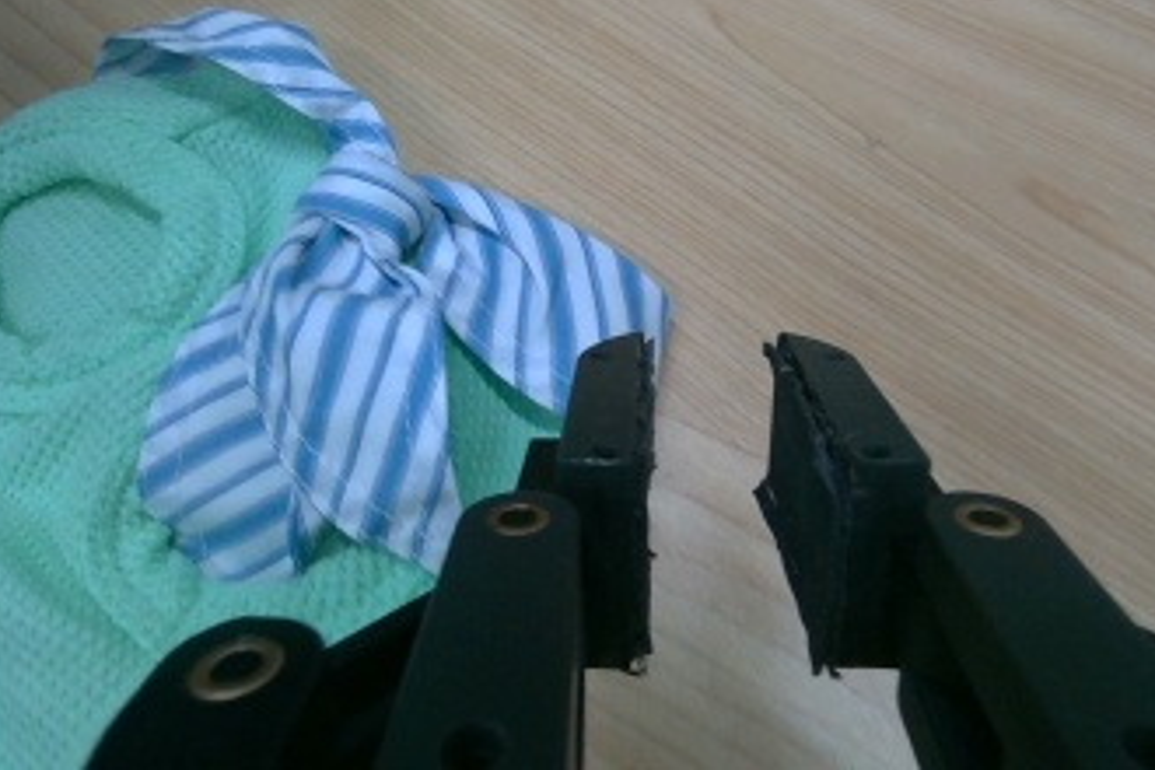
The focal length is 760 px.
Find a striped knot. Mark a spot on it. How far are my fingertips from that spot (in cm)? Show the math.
Where the fingertips would meet: pixel (706, 393), depth ≈ 11.2 cm
Striped knot: pixel (362, 302), depth ≈ 13.6 cm
Forward = object depth - fingertip depth = 13.6 - 11.2 = 2.4 cm
Right of the fingertips ≈ -6.0 cm
Down from the fingertips ≈ -1.5 cm
Distance = √(forward² + right² + down²) = √(2.4² + (-6.0)² + (-1.5)²) = 6.6 cm
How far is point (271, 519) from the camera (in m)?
0.133
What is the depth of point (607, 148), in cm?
18.2
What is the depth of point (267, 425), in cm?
13.3
